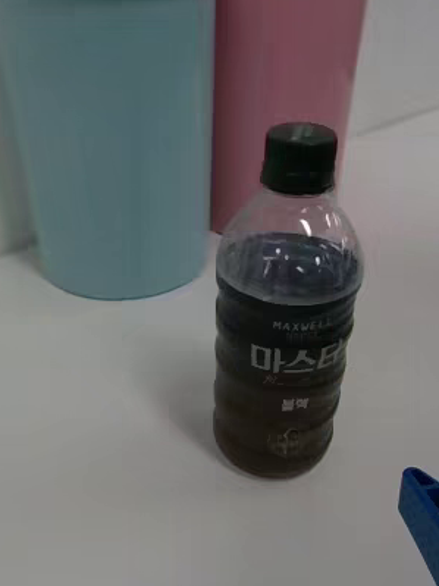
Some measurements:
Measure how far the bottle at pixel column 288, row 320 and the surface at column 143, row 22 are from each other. About 22.0 cm.
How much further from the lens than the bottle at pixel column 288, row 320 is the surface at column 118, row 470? About 6.1 cm.
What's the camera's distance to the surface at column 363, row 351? About 40.8 cm.
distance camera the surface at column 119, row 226 About 43.1 cm.
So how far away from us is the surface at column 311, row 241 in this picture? About 25.2 cm.
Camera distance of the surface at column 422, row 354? About 40.5 cm.
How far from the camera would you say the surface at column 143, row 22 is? About 36.0 cm.
